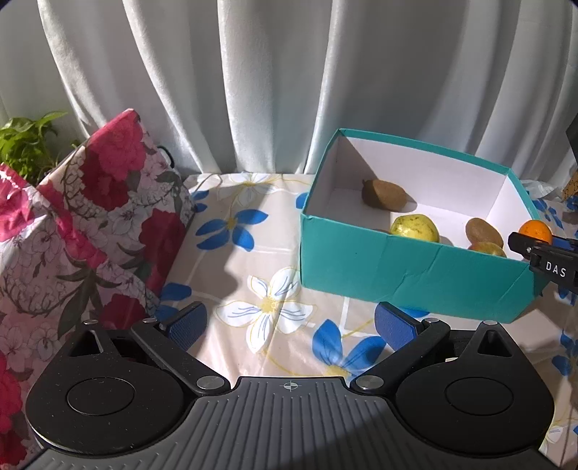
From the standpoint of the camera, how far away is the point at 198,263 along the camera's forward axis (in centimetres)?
34.2

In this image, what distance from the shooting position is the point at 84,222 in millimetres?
233

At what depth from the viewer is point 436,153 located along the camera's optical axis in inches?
13.42

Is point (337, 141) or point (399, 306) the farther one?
point (337, 141)

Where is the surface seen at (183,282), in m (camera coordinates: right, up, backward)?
(-0.133, -0.055, -0.321)

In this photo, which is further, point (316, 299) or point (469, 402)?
point (316, 299)

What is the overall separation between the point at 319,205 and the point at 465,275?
19.1 centimetres

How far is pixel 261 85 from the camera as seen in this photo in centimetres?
34.7

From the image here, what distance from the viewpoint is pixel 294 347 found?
0.856 ft

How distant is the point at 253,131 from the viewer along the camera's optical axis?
407 mm

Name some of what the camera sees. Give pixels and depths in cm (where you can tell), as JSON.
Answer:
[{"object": "box", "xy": [397, 267], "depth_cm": 23.8}, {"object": "floral bag", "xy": [72, 231], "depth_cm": 19.4}, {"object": "green plant", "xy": [25, 144]}]

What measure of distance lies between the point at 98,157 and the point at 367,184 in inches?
14.55

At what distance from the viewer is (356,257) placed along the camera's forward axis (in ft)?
0.807

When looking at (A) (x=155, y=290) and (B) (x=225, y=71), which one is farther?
(B) (x=225, y=71)

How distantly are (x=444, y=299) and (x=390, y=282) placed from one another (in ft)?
0.222

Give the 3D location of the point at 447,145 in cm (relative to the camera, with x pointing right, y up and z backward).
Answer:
(30.5, 17.9, -43.5)

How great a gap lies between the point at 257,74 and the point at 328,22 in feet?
0.422

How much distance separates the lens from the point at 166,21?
26.6 centimetres
